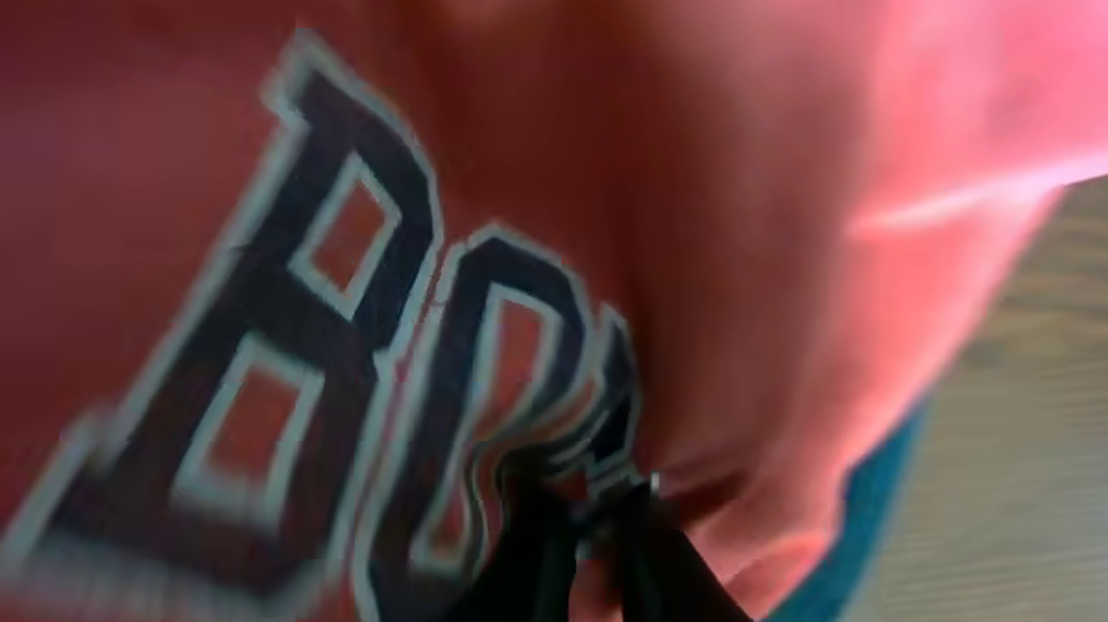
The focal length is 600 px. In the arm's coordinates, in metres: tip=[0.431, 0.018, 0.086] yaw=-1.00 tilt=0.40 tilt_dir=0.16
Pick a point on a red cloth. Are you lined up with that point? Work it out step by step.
Red cloth: at (739, 246)
Going straight down, the gripper lands at: (540, 378)
Offset right in the picture ≈ 0.056 m
Offset up in the picture ≈ 0.043 m
Picture right, in the arm's axes = (cos(yaw), sin(yaw)) = (cos(-1.00), sin(-1.00)) = (0.540, -0.841)
Picture up, in the arm's axes = (-sin(yaw), cos(yaw)) = (0.841, 0.540)
Move = offset right × picture right + offset up × picture up = 0.056 × (0.540, -0.841) + 0.043 × (0.841, 0.540) = (0.066, -0.024) m
Goal = tip + move = (0.431, 0.018) + (0.066, -0.024) = (0.497, -0.006) m
Length of the move = √(0.066² + (-0.024)²) = 0.070 m
Lined up (within 0.02 m)? 0.070 ≥ 0.02, so no
